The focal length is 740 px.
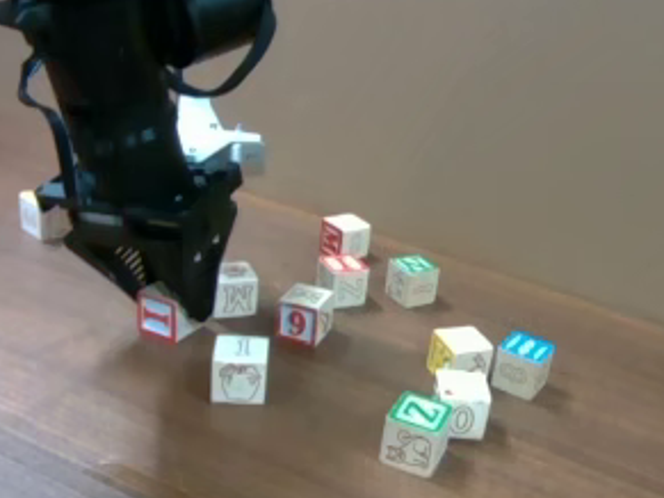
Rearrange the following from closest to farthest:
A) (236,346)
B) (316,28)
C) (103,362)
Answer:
(236,346) < (103,362) < (316,28)

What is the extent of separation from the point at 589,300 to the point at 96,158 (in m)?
0.41

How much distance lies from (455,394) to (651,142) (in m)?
0.28

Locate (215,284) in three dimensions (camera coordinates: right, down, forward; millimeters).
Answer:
(-69, 23, 479)

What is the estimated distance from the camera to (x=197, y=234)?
43.1cm

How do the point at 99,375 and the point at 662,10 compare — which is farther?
the point at 662,10

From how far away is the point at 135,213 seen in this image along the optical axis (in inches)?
16.60

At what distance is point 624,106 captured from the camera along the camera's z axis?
0.56 m

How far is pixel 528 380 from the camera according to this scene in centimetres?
45.9

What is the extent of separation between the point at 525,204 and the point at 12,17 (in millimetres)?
400

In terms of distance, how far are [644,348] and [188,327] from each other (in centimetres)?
33.7

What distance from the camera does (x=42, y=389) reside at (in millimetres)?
436

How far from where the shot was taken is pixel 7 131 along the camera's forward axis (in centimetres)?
86.2

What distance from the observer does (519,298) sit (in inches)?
23.73

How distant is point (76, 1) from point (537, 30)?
0.35 m

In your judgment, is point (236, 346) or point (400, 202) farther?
point (400, 202)

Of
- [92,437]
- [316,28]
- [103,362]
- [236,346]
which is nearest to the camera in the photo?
[92,437]

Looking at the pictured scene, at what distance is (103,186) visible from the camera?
418mm

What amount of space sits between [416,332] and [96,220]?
226 millimetres

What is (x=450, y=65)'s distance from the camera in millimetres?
621

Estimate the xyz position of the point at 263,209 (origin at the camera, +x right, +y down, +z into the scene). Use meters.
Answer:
(-0.061, -0.037, 0.733)

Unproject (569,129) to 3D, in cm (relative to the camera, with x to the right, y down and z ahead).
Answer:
(19.3, -9.8, 58.3)
